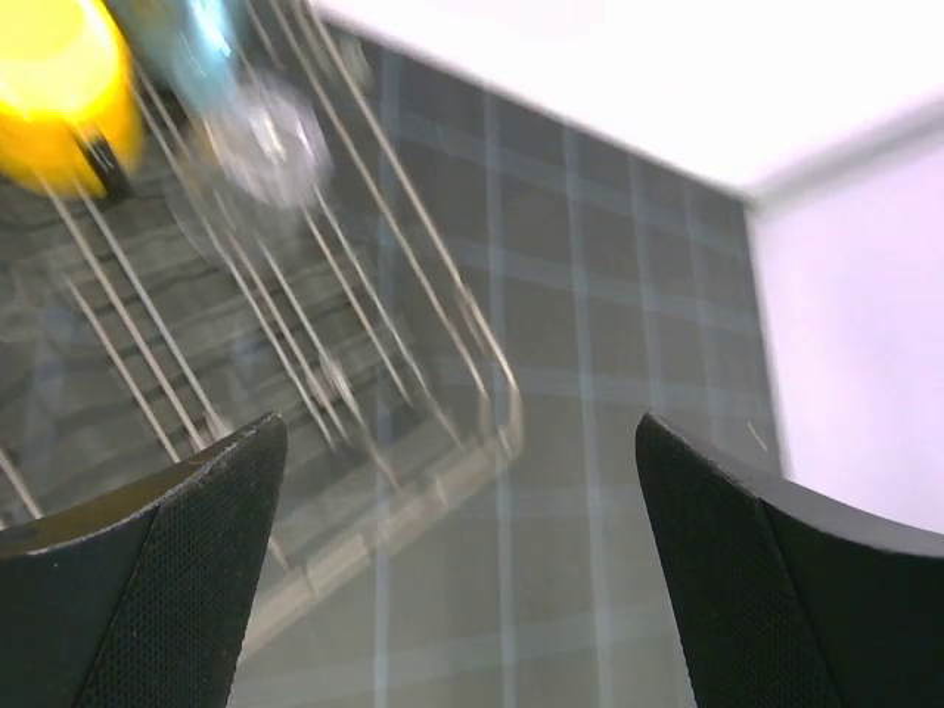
If you had to nudge the yellow mug at [70, 121] out of the gripper's reach, which direction, left or right, in the camera frame would you nudge it?
left

To make the centring error on the light blue mug at [185, 40] worse, should the camera be rotated right or left?
right

Judging by the camera image, is 'the gripper is not to the right of the yellow mug at [70, 121]' false or true?
false

